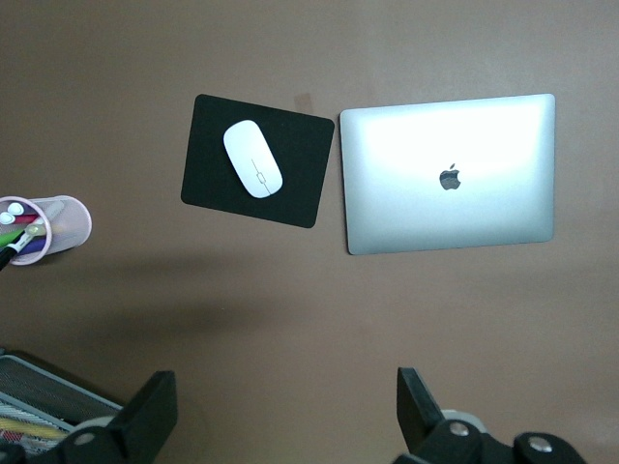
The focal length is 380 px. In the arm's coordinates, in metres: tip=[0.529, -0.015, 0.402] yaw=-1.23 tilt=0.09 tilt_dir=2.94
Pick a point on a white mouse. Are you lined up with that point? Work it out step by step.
White mouse: at (250, 155)
Going straight down, the gripper lands at: (317, 233)
Offset right in the image ~ -0.094 m
Offset up in the image ~ 0.116 m
Image right, in the arm's axes = (cos(yaw), sin(yaw)) = (cos(-1.23), sin(-1.23)) = (0.334, -0.942)
Image up, in the arm's axes = (-sin(yaw), cos(yaw)) = (0.942, 0.334)
Move = offset right * image right + offset up * image up = -0.094 * (0.334, -0.942) + 0.116 * (0.942, 0.334) = (0.078, 0.127) m
New position = tip + move = (0.529, -0.015) + (0.078, 0.127) = (0.607, 0.112) m
Length of the move = sqrt(0.078**2 + 0.127**2) = 0.149 m
Lined up (within 0.02 m)? 0.149 >= 0.02, so no
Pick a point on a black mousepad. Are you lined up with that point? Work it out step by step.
Black mousepad: at (297, 137)
Going straight down, the gripper lands at: (317, 233)
Offset right in the image ~ -0.028 m
Offset up in the image ~ 0.140 m
Image right, in the arm's axes = (cos(yaw), sin(yaw)) = (cos(-1.23), sin(-1.23)) = (0.334, -0.942)
Image up, in the arm's axes = (-sin(yaw), cos(yaw)) = (0.942, 0.334)
Move = offset right * image right + offset up * image up = -0.028 * (0.334, -0.942) + 0.140 * (0.942, 0.334) = (0.123, 0.073) m
New position = tip + move = (0.529, -0.015) + (0.123, 0.073) = (0.652, 0.058) m
Length of the move = sqrt(0.123**2 + 0.073**2) = 0.143 m
Lined up (within 0.02 m)? 0.143 >= 0.02, so no
